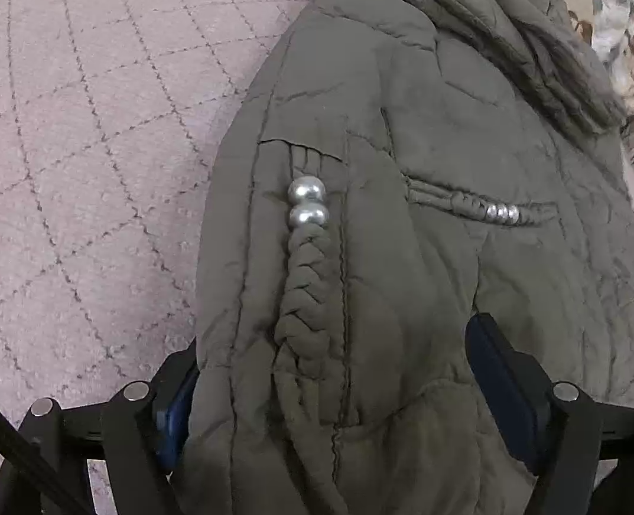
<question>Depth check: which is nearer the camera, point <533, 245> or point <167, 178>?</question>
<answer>Point <167, 178>.</answer>
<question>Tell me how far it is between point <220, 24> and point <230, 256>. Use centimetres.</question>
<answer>15.1 cm.</answer>
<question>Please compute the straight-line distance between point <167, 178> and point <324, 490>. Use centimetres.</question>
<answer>11.8 cm.</answer>
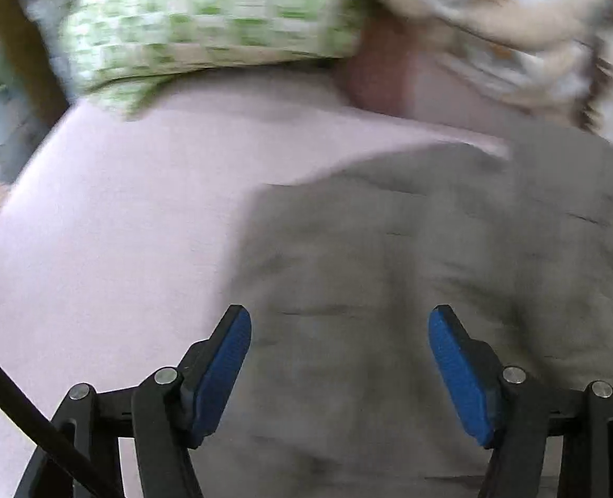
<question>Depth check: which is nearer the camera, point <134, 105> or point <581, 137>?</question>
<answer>Point <581, 137>.</answer>
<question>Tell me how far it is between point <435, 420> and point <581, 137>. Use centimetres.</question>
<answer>19.6 cm.</answer>
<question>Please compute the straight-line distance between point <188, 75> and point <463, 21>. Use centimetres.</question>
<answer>39.0 cm.</answer>
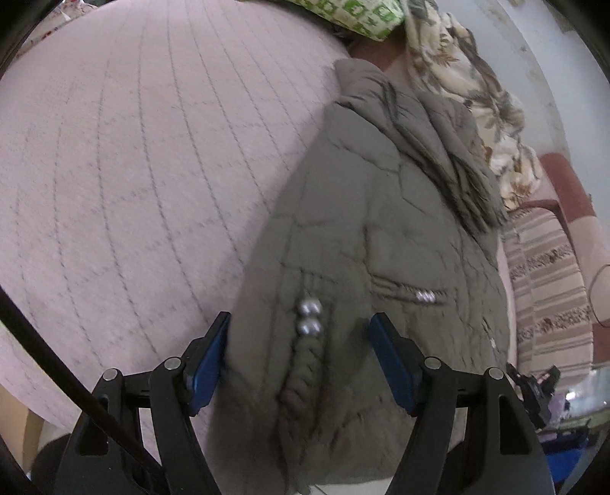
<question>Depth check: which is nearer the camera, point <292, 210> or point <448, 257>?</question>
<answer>Point <292, 210>.</answer>
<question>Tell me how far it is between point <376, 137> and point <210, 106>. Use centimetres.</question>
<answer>16.5 cm.</answer>
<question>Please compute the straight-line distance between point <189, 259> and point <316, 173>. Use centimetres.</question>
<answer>9.9 cm.</answer>
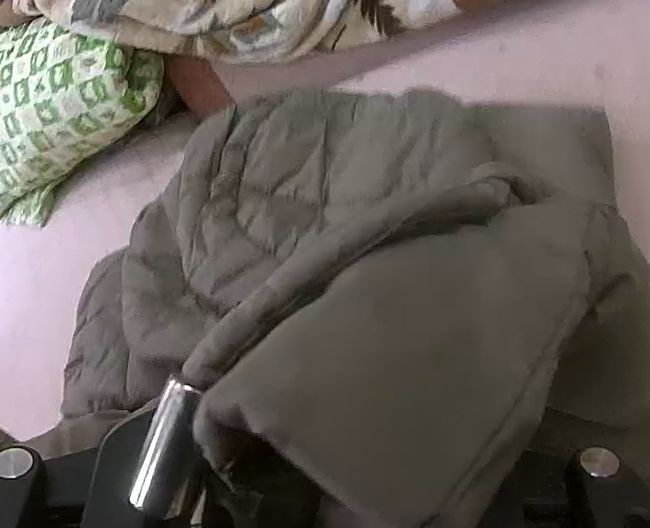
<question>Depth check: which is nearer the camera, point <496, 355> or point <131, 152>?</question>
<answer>Point <496, 355>.</answer>
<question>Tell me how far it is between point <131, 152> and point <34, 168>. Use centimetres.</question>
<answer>16.2 cm.</answer>
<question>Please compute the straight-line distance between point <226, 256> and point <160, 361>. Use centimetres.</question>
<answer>8.2 cm.</answer>
